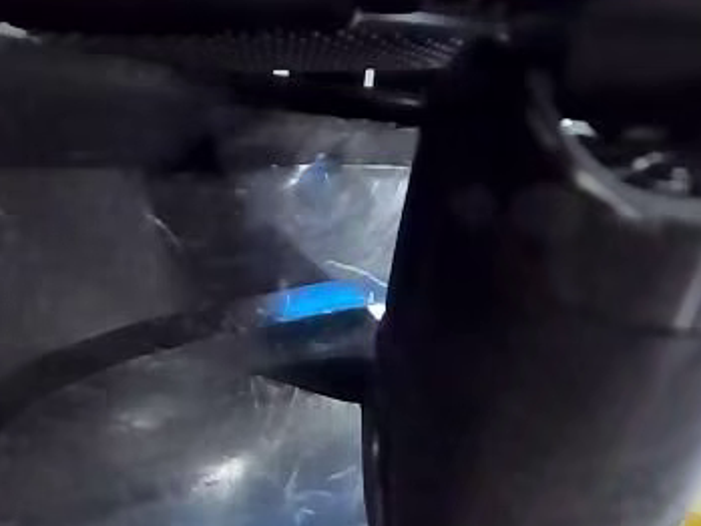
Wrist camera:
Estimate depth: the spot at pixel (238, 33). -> The depth is 6.1cm.
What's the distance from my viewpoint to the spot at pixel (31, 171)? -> Estimated at 8.0cm.
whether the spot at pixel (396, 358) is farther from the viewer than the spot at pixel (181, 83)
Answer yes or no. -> no
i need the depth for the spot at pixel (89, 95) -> Depth: 8.1cm.
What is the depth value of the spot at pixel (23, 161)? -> Somewhere near 7.8cm.
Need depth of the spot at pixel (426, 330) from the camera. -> Looks like 5.9cm.
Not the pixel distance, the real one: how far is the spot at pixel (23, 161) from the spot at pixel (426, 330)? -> Roughly 6.0cm in a straight line.
